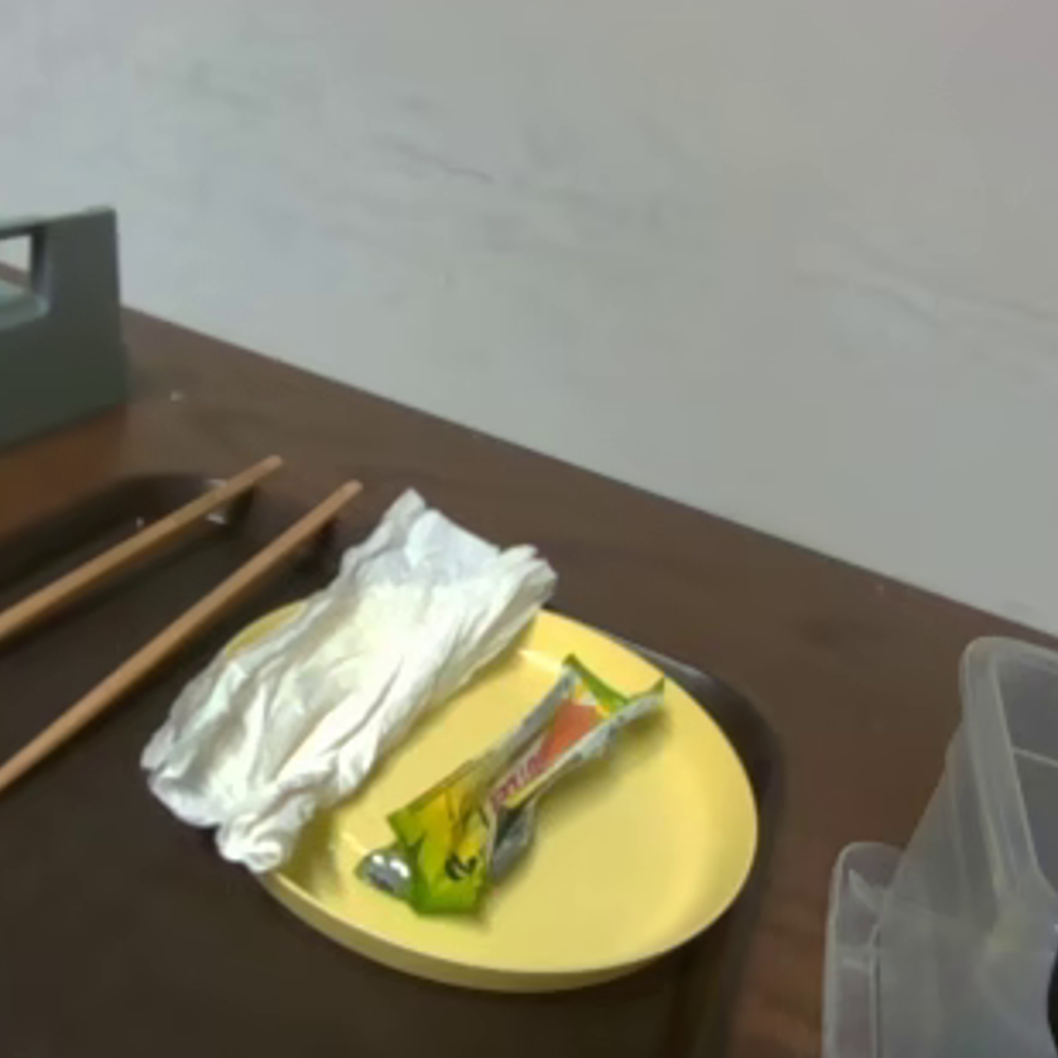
estimated width of the napkin @ (299, 707): 5.3cm
proximity winner the wooden chopstick @ (162, 532) vs the snack wrapper: the snack wrapper
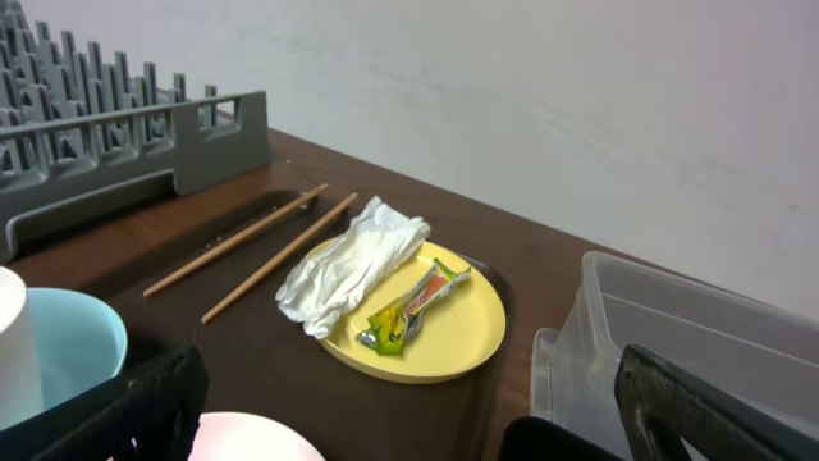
proximity winner the tray @ (367, 418) vs the napkin: the tray
